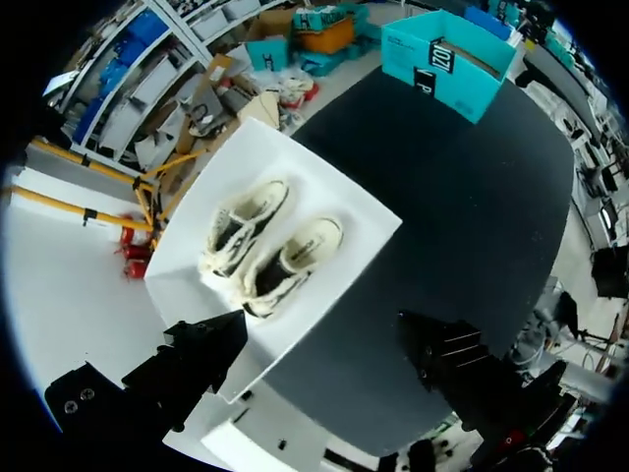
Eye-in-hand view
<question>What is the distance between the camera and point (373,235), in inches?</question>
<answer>14.2 inches</answer>
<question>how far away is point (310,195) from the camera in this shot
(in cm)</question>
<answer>39.5 centimetres</answer>
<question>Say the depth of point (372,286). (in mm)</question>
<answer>353 millimetres</answer>
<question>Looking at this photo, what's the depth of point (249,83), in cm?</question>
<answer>115.1 centimetres</answer>
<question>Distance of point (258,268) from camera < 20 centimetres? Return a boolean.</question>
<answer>false</answer>
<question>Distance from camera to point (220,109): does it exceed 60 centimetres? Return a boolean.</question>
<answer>true</answer>
